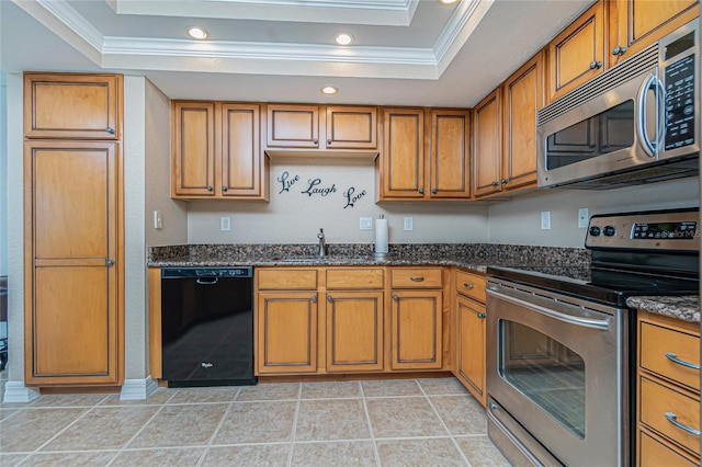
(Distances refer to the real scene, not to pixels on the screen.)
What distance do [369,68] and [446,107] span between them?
33.4 inches

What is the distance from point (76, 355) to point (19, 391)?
1.34 ft

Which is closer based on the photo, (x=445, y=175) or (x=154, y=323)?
(x=154, y=323)

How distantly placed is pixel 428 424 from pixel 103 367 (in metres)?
2.07

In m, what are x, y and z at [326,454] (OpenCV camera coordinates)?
(-0.12, 1.06, 1.56)

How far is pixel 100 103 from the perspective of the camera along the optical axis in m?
2.09

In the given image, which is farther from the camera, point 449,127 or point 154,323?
point 449,127

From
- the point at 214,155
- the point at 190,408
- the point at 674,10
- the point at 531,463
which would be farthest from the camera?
the point at 214,155

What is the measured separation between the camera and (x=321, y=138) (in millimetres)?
2551

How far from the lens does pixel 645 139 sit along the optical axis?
3.61 feet

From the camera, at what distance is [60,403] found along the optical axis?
2037 millimetres

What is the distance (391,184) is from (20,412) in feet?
9.15

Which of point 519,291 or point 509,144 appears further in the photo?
point 509,144

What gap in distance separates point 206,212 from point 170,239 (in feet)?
1.34

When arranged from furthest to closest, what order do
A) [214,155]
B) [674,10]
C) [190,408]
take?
[214,155]
[190,408]
[674,10]

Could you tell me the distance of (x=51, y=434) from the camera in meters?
1.73

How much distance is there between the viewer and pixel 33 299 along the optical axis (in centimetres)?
206

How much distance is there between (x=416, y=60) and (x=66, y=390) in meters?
3.16

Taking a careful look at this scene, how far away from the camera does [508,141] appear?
2102mm

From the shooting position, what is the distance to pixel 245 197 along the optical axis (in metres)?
2.54

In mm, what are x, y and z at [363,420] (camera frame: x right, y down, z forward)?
(72, 1065, 1853)

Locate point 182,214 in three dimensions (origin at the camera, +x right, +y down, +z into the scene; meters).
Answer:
(-1.39, -0.16, 2.69)

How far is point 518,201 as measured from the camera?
2521 millimetres
